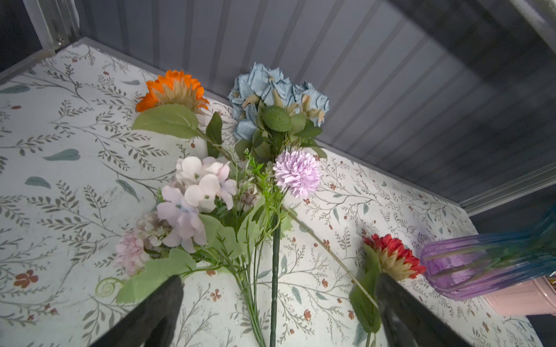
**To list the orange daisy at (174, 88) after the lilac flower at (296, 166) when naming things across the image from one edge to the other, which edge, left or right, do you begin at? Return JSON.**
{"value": "right"}

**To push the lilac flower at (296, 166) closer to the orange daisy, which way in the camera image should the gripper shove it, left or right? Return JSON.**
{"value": "left"}

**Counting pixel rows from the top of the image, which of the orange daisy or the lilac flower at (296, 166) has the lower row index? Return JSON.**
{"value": "the orange daisy"}

